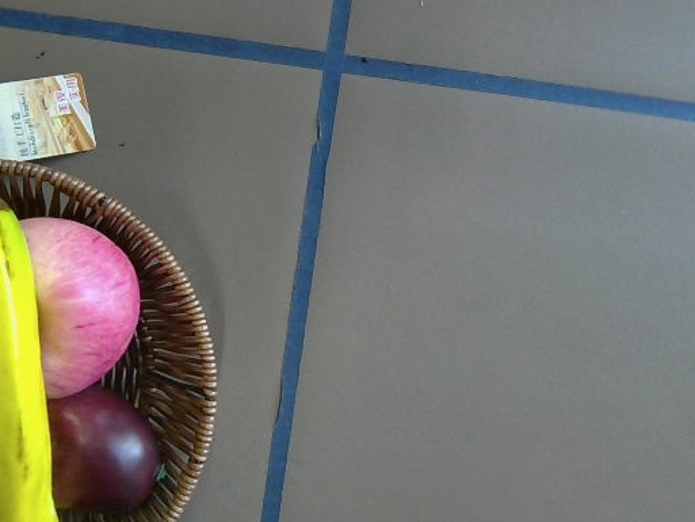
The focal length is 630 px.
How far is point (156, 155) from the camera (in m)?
0.346
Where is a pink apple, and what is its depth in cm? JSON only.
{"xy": [80, 304], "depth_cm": 26.7}
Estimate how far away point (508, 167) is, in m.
0.350
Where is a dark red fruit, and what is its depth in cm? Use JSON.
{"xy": [99, 452], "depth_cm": 29.3}
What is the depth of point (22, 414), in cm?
23.7
